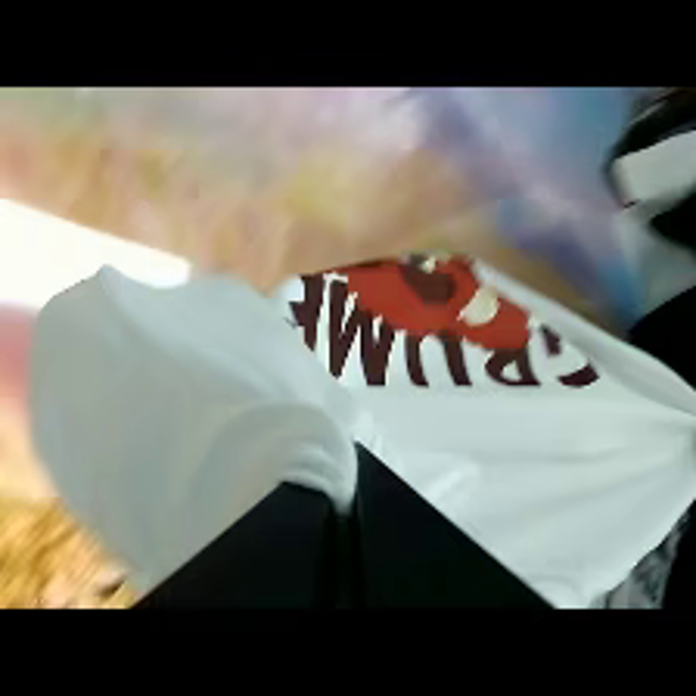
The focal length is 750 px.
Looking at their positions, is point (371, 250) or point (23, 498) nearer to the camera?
point (23, 498)

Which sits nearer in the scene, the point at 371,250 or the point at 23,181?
the point at 23,181

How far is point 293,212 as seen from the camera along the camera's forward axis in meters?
0.603

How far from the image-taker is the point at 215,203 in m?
0.550

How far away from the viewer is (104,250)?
19.30 inches

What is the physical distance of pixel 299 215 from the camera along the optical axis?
0.608 m

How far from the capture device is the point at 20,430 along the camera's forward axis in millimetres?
434

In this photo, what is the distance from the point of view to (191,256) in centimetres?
53.4

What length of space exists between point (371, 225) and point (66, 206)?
28.4 centimetres

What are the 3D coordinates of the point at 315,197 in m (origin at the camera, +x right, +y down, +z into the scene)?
(-0.007, -0.136, 0.623)

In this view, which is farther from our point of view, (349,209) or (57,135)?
(349,209)

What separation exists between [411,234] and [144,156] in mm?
283

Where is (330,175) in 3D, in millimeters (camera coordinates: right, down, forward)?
(6, -158, 639)

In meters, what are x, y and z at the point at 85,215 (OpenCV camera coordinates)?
(-0.153, -0.093, 0.479)

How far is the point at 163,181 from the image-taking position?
20.53 inches

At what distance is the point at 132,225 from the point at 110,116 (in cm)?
7.5

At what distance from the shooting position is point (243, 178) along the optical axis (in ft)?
1.874

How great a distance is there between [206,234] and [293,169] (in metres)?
0.111

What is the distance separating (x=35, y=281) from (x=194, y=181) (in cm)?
14.2

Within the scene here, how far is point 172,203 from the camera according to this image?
0.525 meters

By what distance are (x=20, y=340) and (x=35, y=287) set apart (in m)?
0.035
